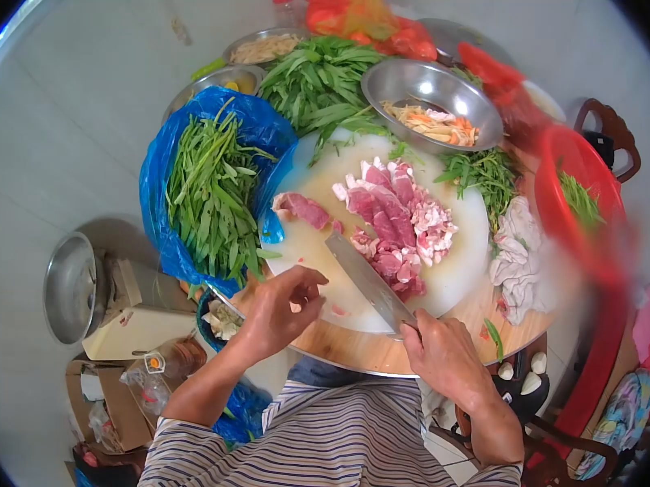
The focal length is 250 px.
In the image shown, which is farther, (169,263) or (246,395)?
(246,395)

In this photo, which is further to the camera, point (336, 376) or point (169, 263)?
point (336, 376)

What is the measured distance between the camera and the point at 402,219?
15.31 inches

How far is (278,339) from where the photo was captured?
11.07 inches

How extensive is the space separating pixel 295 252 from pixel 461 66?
2.426ft

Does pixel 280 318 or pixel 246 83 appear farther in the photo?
pixel 246 83

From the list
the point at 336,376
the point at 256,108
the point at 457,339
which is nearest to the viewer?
the point at 457,339

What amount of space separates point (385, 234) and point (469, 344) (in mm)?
213

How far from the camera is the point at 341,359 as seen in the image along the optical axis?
0.38m

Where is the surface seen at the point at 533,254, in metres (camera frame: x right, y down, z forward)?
(0.395, 0.017, 0.352)

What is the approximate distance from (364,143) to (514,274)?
0.38 metres

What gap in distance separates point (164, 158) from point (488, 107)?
2.231 feet

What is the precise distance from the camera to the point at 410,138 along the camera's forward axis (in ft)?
1.37

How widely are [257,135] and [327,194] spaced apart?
173 mm

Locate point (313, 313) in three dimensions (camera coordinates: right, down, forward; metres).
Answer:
(-0.015, 0.090, 0.313)

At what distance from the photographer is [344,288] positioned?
0.39 metres

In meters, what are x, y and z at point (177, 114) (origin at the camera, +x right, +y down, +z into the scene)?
(-0.282, -0.251, 0.373)

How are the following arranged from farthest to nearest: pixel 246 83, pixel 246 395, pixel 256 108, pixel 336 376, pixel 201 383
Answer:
pixel 246 395, pixel 246 83, pixel 336 376, pixel 256 108, pixel 201 383

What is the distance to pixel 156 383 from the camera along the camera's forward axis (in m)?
0.90

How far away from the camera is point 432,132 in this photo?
0.42 metres

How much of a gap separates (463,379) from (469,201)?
1.071ft

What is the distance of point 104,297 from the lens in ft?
1.72

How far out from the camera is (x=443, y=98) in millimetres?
466
